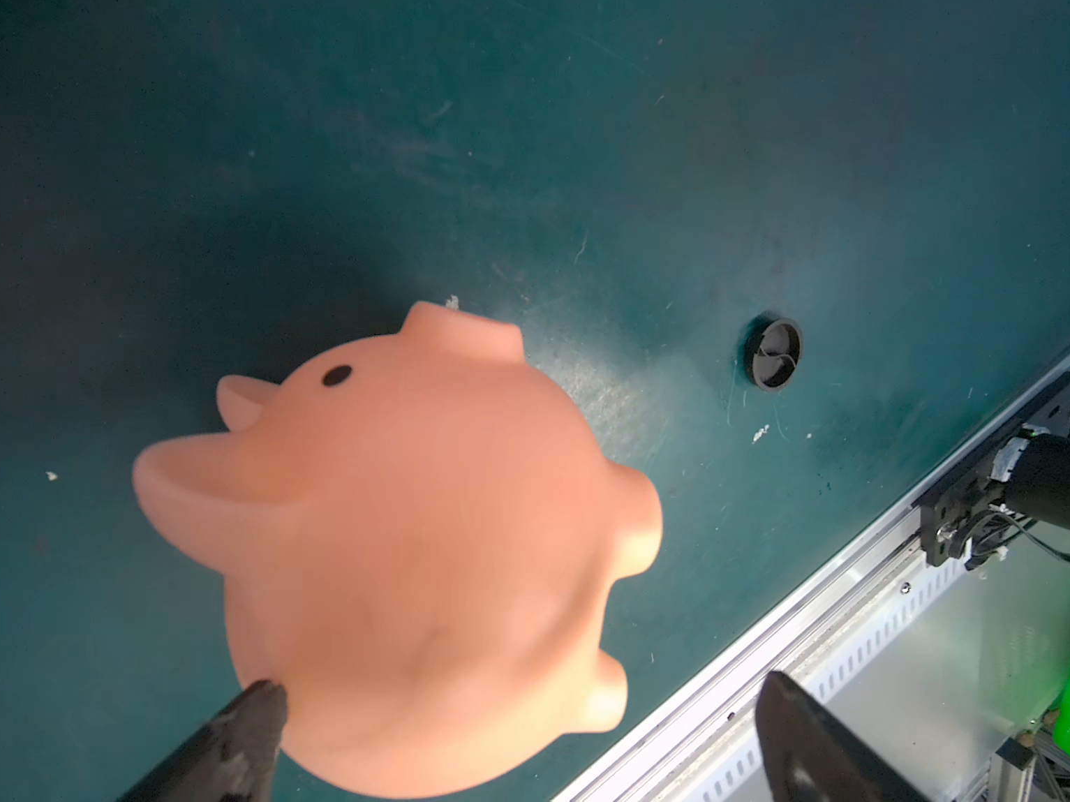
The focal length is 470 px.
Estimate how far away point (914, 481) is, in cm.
34.7
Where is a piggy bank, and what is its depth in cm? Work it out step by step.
Position in the image: (411, 512)
Edge pixels: (317, 356), (540, 748)
Apparent size = √((540 - 317)² + (748 - 356)²) = 451 px
Physical size ≈ 9.8 cm
Distance from the camera = focal length × physical size / apparent size = 470 × 9.8 / 451 = 10.2 cm
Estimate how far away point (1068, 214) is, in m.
0.333
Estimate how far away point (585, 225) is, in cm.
18.7
